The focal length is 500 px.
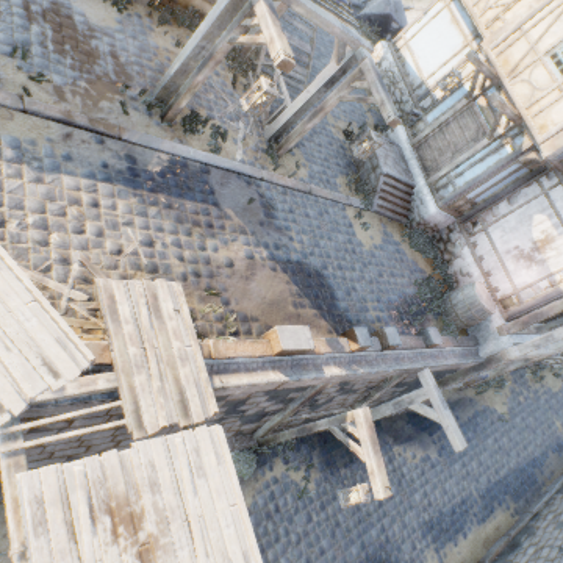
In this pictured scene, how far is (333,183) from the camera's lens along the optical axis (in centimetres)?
1239

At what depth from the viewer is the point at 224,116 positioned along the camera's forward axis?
34.6ft

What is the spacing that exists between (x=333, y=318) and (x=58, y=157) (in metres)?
5.50

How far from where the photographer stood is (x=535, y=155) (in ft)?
38.4

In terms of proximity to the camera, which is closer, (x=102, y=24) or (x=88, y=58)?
(x=88, y=58)

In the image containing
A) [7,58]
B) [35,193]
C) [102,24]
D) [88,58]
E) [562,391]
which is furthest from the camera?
[562,391]

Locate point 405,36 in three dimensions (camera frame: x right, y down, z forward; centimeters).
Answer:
(451, -885, 1737)

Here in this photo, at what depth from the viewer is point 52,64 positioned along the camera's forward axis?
8.16 m

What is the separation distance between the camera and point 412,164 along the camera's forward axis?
1411 centimetres

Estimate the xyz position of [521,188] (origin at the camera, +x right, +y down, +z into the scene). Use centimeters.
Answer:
(638, -248, 1272)

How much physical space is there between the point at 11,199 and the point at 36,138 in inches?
47.1

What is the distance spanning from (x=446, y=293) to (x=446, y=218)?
7.18ft

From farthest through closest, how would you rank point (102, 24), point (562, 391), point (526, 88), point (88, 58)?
point (562, 391)
point (526, 88)
point (102, 24)
point (88, 58)

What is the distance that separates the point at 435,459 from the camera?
14631 mm

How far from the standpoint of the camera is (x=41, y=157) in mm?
7229

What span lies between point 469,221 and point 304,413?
23.5 ft

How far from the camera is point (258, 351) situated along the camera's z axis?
26.1 ft

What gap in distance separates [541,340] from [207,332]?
8.73 m

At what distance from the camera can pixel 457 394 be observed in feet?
53.6

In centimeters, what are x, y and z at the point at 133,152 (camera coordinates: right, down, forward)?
(-242, -216, 842)

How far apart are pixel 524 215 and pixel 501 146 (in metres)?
1.91

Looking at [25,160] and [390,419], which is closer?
[25,160]
